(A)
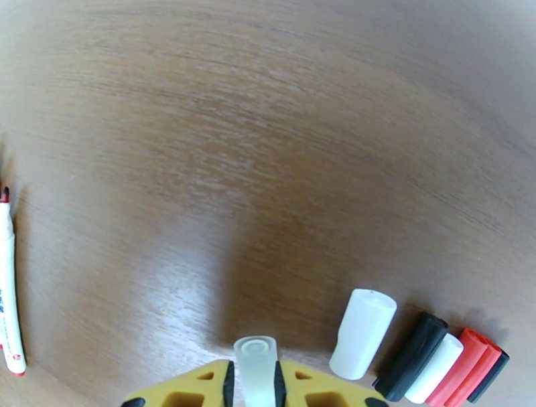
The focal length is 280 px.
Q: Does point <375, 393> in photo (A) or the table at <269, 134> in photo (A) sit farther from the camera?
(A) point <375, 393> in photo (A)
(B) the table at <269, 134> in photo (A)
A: (B) the table at <269, 134> in photo (A)
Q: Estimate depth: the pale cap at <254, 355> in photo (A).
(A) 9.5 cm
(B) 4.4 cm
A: (A) 9.5 cm
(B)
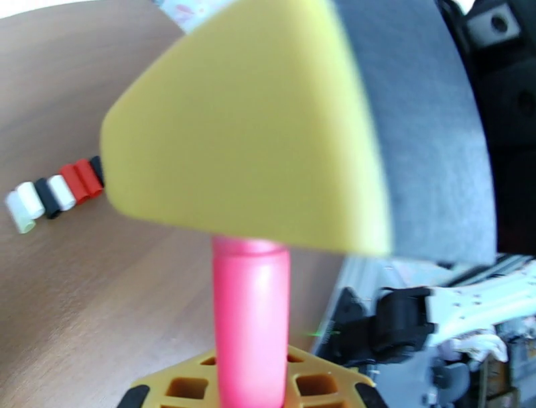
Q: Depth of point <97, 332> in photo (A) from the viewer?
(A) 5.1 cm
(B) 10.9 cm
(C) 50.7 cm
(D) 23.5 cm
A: (B) 10.9 cm
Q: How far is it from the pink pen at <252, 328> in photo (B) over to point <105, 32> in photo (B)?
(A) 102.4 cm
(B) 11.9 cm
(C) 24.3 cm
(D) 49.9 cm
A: (D) 49.9 cm
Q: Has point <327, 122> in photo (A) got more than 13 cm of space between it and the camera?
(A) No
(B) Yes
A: (A) No
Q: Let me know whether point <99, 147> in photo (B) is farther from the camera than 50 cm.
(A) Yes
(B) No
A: (B) No
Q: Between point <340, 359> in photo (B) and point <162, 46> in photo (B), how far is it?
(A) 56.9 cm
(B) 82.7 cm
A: (A) 56.9 cm
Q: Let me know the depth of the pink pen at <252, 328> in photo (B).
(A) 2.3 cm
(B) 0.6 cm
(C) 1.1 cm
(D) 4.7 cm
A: (D) 4.7 cm
